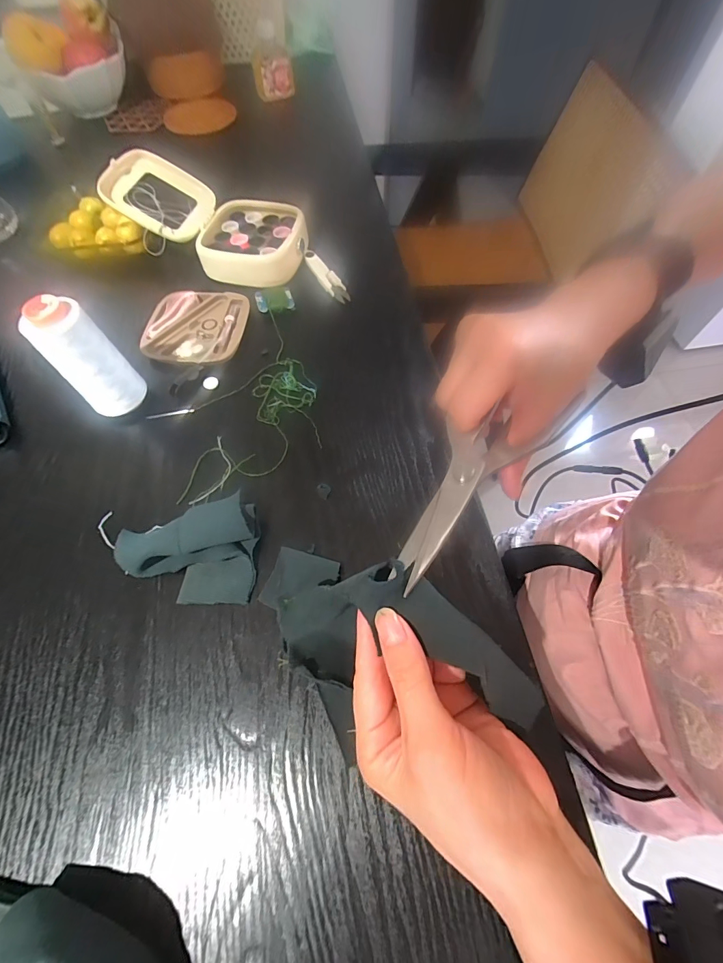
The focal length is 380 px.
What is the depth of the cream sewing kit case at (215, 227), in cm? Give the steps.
Edge pixels: (96, 183), (302, 260)
Physical size ≈ 27.8 cm
Size in pixels = √((302 - 96)² + (260 - 183)²) = 220 px
Distance from the camera = focal length × physical size / size in pixels = 380 × 27.8 / 220 = 48.0 cm
